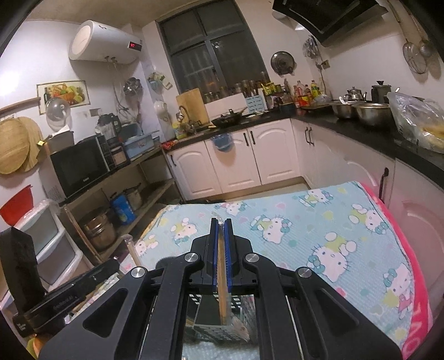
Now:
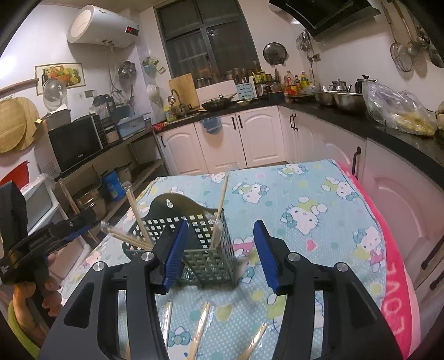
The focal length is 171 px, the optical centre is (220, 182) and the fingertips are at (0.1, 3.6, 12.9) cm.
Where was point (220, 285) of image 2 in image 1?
[239, 344]
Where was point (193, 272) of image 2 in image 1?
[207, 334]
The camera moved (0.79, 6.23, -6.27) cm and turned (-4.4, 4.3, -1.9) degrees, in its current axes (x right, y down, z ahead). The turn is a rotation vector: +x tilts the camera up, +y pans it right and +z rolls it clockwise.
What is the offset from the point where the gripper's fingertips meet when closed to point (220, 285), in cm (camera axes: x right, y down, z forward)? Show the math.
Match in image 1: (239, 344)
Lens distortion: too large to triangulate
Estimated depth: about 26.1 cm
Right of the camera: about -0.1 cm
Down from the camera: about 18.2 cm
From the fingertips = (right, down, depth) - fingertips = (-0.1, 18.2, 26.1) - (0.1, 3.6, 12.9) = (-0.2, 14.6, 13.2) cm
If I closed now, would that point be between the fingertips? no
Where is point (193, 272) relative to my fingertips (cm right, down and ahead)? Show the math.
Match in image 1: (207, 334)
Lens distortion: too large to triangulate
Estimated depth: about 24.7 cm
Right of the camera: about -4.4 cm
Down from the camera: about 14.6 cm
From the fingertips = (right, down, depth) - fingertips = (-4.4, 14.6, 24.7) - (0.1, 3.6, 12.9) = (-4.5, 11.0, 11.8) cm
If I closed now, would that point be between the fingertips? no
